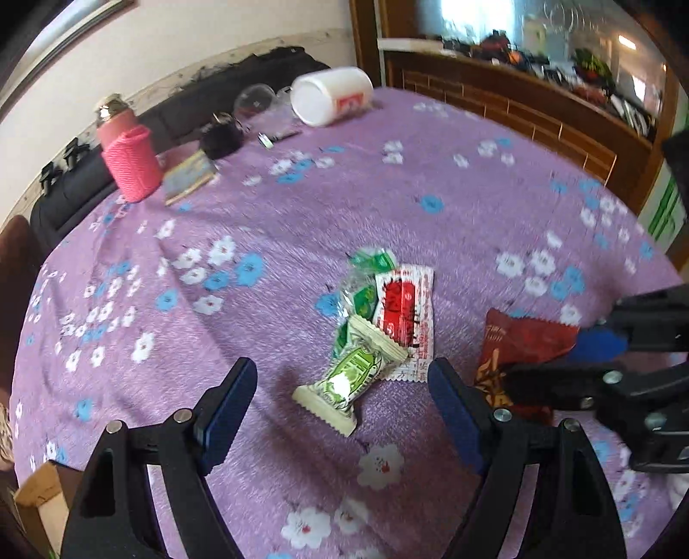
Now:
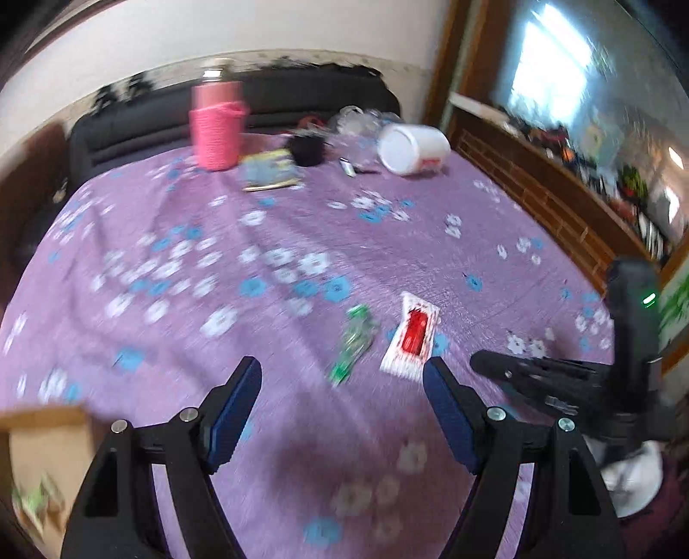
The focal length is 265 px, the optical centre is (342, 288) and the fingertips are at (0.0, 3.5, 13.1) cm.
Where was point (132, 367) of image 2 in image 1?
[87, 415]
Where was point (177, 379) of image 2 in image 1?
[118, 415]
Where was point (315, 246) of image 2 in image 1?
[222, 231]
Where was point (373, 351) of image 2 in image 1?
[298, 331]
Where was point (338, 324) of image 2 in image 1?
[251, 311]
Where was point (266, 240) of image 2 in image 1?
[175, 246]
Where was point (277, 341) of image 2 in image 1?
[195, 350]
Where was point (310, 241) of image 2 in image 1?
[221, 228]
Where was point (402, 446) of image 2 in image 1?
[364, 454]
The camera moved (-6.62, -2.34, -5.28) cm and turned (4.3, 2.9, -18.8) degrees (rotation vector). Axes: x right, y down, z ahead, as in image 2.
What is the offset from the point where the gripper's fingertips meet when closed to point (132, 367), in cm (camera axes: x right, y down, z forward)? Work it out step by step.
Match in image 1: (87, 415)
Lens distortion: too large to triangulate
Estimated depth ≈ 15.4 cm
Right of the camera ≈ -16.6 cm
Down from the camera ≈ 6.2 cm
Offset = (right, down, depth) - fingertips = (-16.6, 6.2, 15.4) - (0.0, 3.5, 13.1) = (-16.6, 2.7, 2.3) cm
If I closed now, would that point be between the fingertips? no
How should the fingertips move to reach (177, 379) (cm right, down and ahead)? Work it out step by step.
Match in image 1: (118, 415)
Lens distortion: too large to triangulate
Estimated depth ≈ 15.9 cm
Right of the camera ≈ -12.2 cm
Down from the camera ≈ 6.6 cm
Offset = (right, down, depth) - fingertips = (-12.2, 6.6, 15.9) - (0.0, 3.5, 13.1) = (-12.2, 3.1, 2.8) cm
If I closed now, would that point be between the fingertips? no
